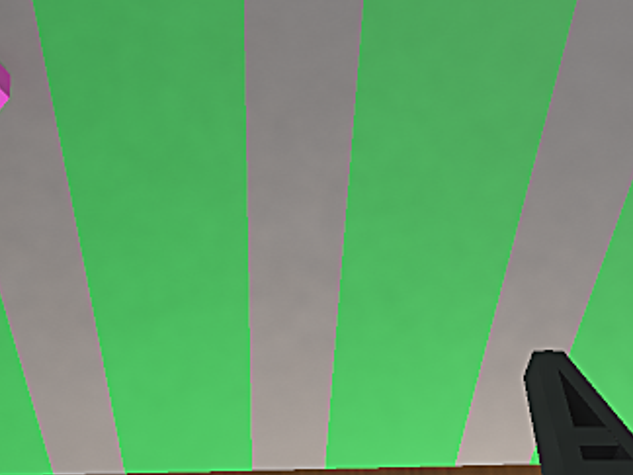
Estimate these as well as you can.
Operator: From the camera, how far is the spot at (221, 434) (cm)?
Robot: Approx. 33 cm
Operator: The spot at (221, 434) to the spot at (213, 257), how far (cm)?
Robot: Approx. 8 cm
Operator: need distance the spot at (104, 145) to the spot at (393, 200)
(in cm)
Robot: Approx. 6 cm
